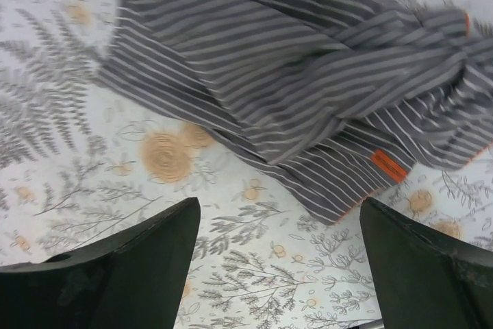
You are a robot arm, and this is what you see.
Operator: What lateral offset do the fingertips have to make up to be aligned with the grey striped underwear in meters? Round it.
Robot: 0.04 metres right
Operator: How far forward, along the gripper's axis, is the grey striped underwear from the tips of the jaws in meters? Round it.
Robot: 0.07 metres
